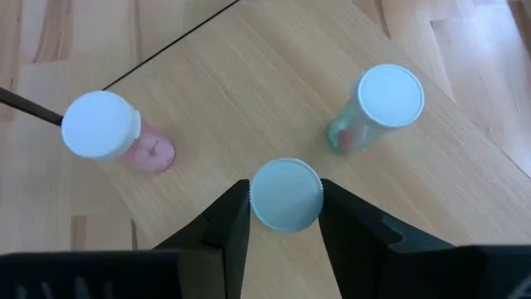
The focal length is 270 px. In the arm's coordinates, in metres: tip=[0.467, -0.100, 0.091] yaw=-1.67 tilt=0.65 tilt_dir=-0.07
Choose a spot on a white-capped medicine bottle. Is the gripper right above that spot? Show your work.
White-capped medicine bottle: pixel (285, 193)
Spot straight below the gripper: (289, 191)
Error right in the image ≈ -0.003 m
Error up in the image ≈ -0.002 m
Image right, in the arm's axes = (cos(yaw), sin(yaw)) = (cos(-1.67), sin(-1.67)) = (-0.099, -0.995)
Image up, in the arm's axes = (-sin(yaw), cos(yaw)) = (0.995, -0.099)
Move = error right × image right + error up × image up = -0.003 × (-0.099, -0.995) + (-0.002) × (0.995, -0.099) = (-0.002, 0.003) m
Target = tip + move = (0.467, -0.100) + (-0.002, 0.003) = (0.465, -0.097) m
Length of the move = √((-0.002)² + 0.003²) = 0.004 m
Lined up (within 0.02 m)? 0.004 < 0.02, so yes
